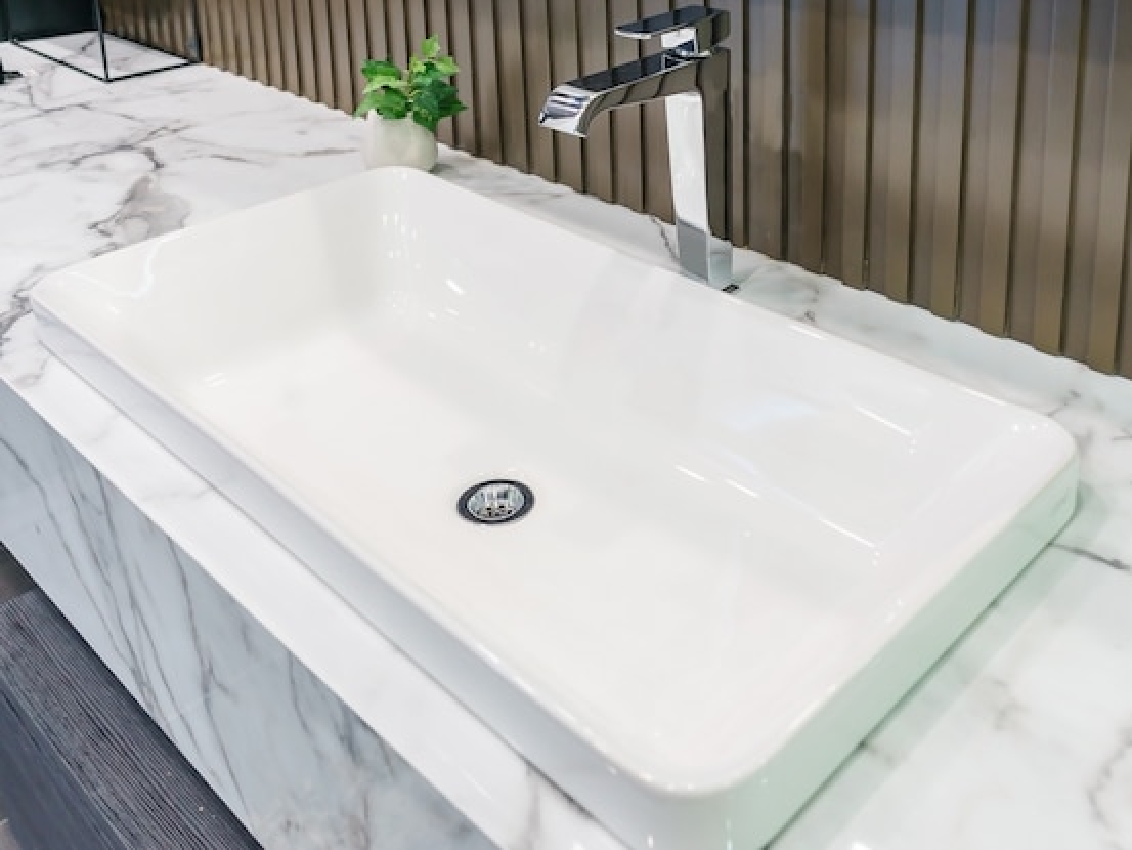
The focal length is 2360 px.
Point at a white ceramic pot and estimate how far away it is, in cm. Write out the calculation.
Pixel: (398, 144)
Edge pixels: (365, 136), (434, 152)
Size in pixels = √((434 - 365)² + (152 - 136)²) = 71 px
Physical size ≈ 7.9 cm
Depth = focal length · physical size / size in pixels = 2360 · 7.9 / 71 = 262.6 cm
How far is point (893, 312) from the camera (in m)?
2.27
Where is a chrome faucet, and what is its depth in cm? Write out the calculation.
Pixel: (686, 123)
Edge pixels: (641, 21), (723, 287)
Size in pixels = √((723 - 641)² + (287 - 21)²) = 278 px
Physical size ≈ 26.1 cm
Depth = focal length · physical size / size in pixels = 2360 · 26.1 / 278 = 221.6 cm
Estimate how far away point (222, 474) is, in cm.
202.6
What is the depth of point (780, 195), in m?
2.34
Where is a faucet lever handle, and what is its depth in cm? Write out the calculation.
Pixel: (682, 29)
Edge pixels: (615, 31), (727, 27)
Size in pixels = √((727 - 615)² + (31 - 27)²) = 112 px
Physical size ≈ 10.4 cm
Depth = focal length · physical size / size in pixels = 2360 · 10.4 / 112 = 219.1 cm
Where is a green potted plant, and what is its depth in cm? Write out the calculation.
Pixel: (408, 107)
Edge pixels: (381, 164), (437, 39)
Size in pixels = √((437 - 381)² + (164 - 39)²) = 137 px
Physical size ≈ 15.0 cm
Depth = focal length · physical size / size in pixels = 2360 · 15.0 / 137 = 258.4 cm
